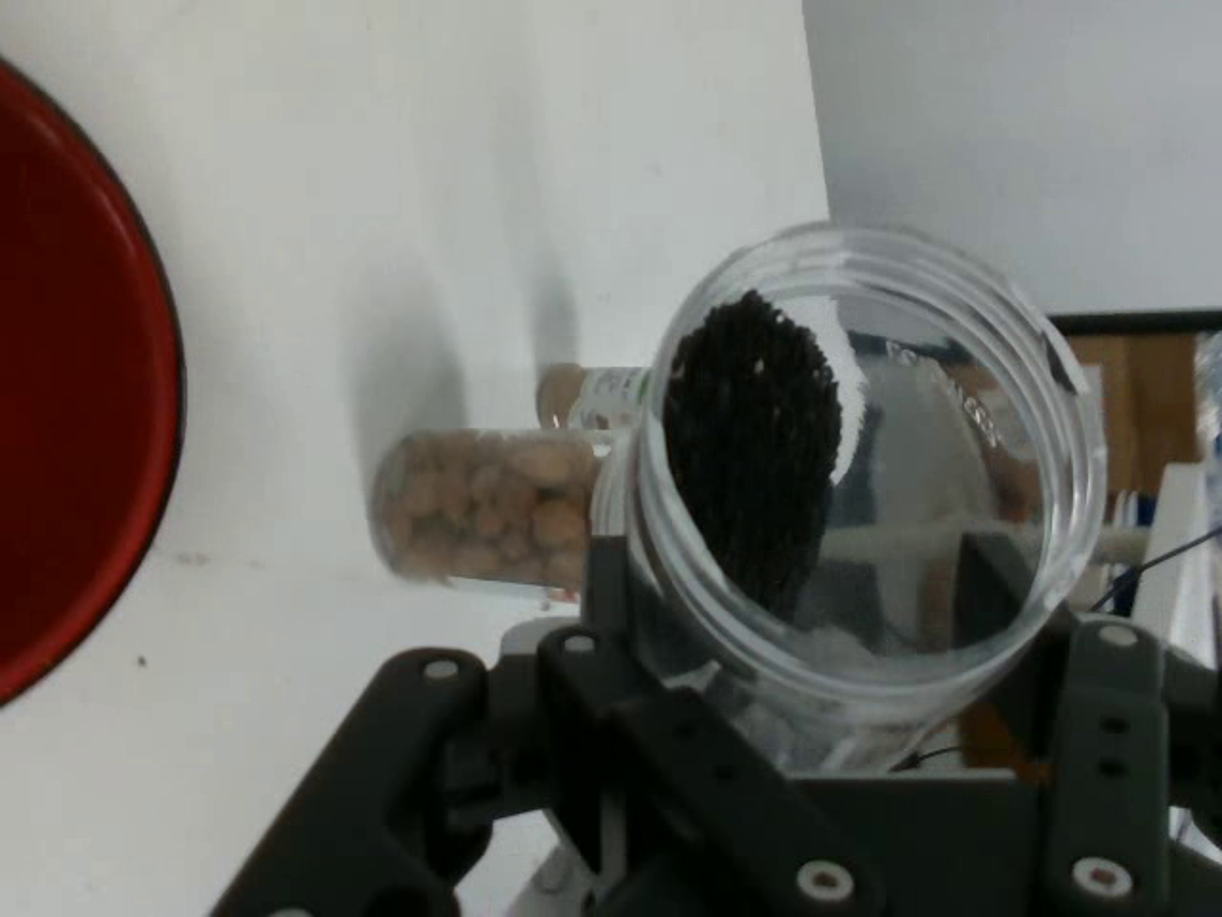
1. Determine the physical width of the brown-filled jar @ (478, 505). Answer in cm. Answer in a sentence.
The width of the brown-filled jar @ (478, 505) is 5.5 centimeters.
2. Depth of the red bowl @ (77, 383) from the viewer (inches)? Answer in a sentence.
Relative to the camera, the red bowl @ (77, 383) sits at a depth of 11.8 inches.
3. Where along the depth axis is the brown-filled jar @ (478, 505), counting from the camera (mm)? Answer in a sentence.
The depth of the brown-filled jar @ (478, 505) is 416 millimeters.
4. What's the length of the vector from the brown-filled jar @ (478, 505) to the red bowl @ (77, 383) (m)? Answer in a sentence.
A straight line from the brown-filled jar @ (478, 505) to the red bowl @ (77, 383) would be 0.151 meters long.
